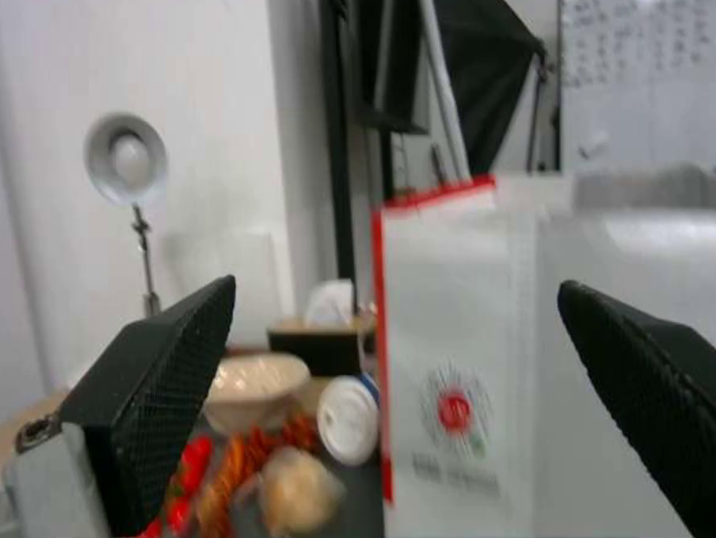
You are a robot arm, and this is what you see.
Estimate depth: pixel 313,276. No need to be exact. -> about 102 centimetres
Estimate depth: pixel 263,113. No need to be exact. -> about 89 centimetres
Estimate depth: pixel 340,405. No need to be exact. -> about 55 centimetres
Estimate depth: pixel 317,79. No need to be exact. -> about 105 centimetres
